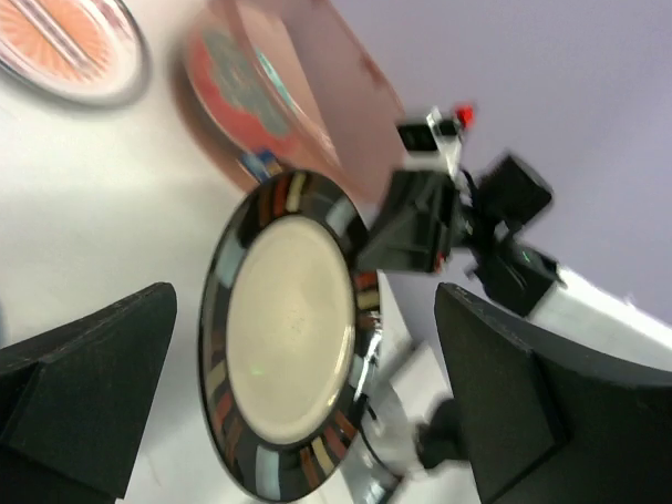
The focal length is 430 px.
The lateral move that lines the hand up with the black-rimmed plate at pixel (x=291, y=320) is 16 mm left.
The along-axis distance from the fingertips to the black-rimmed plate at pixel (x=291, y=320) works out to 81 mm.
